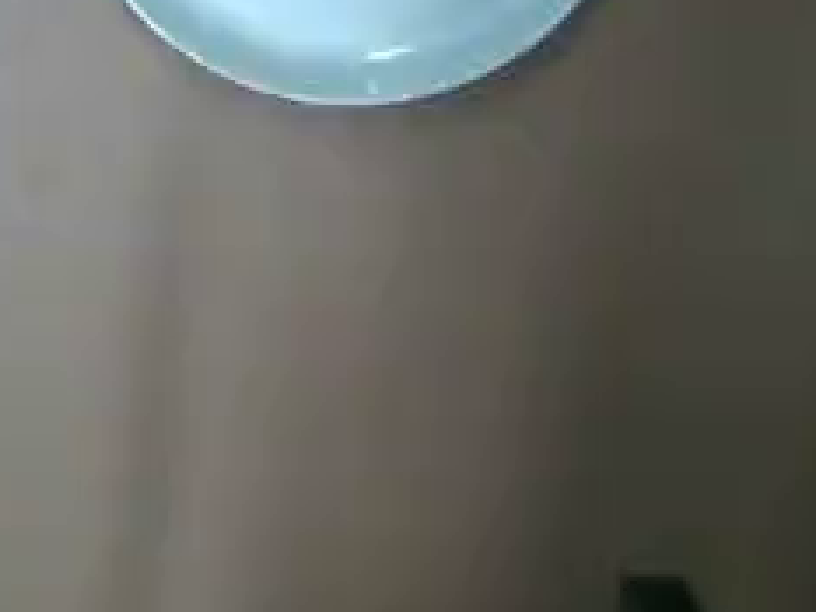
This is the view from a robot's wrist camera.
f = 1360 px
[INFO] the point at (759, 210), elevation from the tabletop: 0.0 inches
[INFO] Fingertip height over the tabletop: 12.5 inches
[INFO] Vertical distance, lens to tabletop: 17.4 inches
